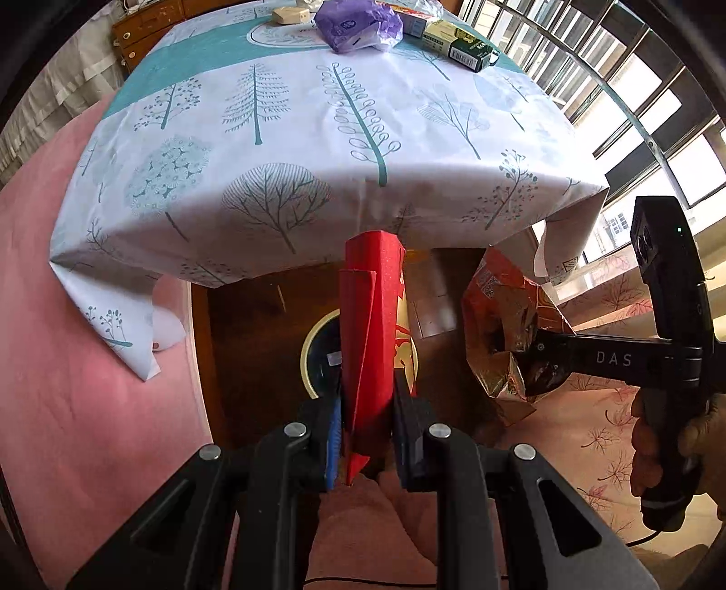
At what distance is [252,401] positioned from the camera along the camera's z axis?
2.442 ft

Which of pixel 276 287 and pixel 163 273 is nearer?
pixel 163 273

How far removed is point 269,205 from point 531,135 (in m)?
0.284

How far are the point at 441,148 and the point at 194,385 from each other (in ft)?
1.767

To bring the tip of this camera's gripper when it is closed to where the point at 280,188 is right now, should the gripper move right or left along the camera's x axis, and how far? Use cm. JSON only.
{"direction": "left", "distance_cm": 5.9}

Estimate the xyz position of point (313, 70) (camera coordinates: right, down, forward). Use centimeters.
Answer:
(-5.1, -25.0, 21.2)

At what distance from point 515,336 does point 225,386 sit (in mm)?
801

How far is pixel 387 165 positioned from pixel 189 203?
0.494 feet

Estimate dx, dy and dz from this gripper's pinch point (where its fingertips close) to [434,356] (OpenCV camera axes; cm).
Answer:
(22.3, 11.7, 70.6)

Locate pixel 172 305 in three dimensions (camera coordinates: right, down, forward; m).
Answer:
(-0.332, -0.004, 0.409)

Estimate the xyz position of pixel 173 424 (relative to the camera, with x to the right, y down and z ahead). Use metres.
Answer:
(-0.297, 0.184, 0.338)

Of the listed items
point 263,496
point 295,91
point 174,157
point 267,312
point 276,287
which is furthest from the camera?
point 267,312

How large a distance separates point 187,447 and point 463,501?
0.477 meters

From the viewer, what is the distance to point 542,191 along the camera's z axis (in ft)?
0.769

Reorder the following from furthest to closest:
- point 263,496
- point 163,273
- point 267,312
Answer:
1. point 267,312
2. point 163,273
3. point 263,496

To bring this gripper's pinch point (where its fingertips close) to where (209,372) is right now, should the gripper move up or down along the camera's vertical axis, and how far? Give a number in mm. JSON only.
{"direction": "down", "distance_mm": 117}

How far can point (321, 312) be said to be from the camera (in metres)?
0.830

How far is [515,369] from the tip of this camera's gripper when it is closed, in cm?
11.0

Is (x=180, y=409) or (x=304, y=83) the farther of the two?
(x=180, y=409)

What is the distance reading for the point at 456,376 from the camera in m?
0.831

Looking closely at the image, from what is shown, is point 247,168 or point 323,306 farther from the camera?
point 323,306

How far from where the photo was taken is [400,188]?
0.675 feet

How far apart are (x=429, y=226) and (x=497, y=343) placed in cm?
15.0

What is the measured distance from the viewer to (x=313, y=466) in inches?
2.56

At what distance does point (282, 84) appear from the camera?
0.664 ft

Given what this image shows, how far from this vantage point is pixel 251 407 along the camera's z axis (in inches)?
29.14

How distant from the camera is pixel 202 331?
0.575 m
